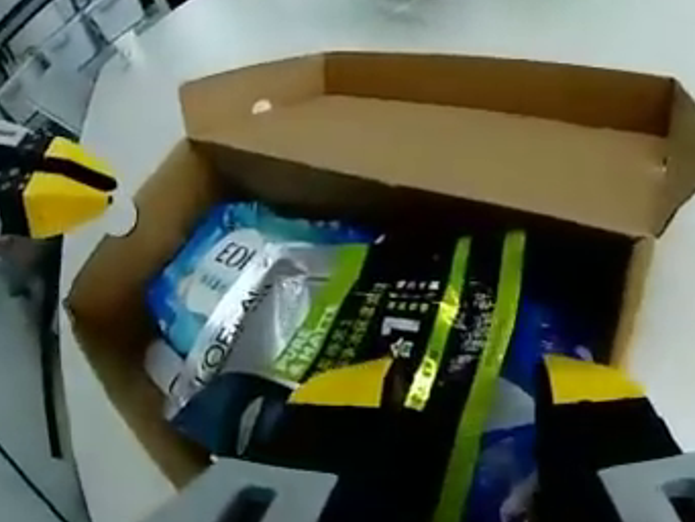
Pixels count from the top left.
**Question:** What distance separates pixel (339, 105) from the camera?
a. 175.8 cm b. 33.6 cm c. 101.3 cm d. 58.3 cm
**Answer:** b

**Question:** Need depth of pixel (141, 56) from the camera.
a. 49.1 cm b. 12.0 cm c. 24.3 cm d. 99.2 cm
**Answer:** d

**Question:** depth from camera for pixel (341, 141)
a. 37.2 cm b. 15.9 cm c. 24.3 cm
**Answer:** c

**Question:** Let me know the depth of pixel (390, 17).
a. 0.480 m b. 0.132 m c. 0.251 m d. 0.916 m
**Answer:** a

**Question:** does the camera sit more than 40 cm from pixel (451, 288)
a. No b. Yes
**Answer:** a

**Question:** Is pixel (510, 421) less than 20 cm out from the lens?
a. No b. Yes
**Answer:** b

